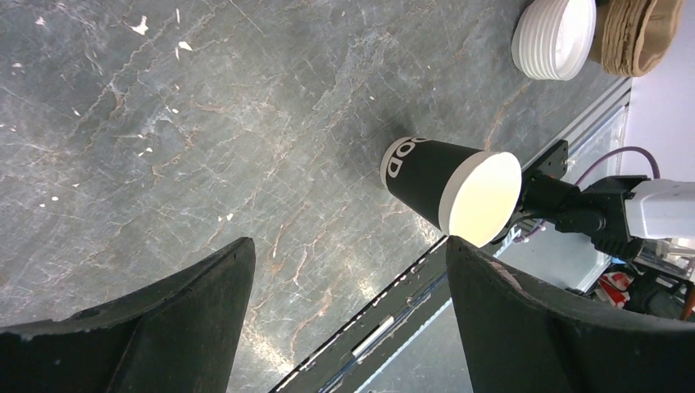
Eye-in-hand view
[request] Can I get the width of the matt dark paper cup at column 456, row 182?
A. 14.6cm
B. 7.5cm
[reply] B
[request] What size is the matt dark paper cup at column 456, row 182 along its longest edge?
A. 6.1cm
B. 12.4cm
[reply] B
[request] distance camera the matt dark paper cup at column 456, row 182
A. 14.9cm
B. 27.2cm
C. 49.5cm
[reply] B
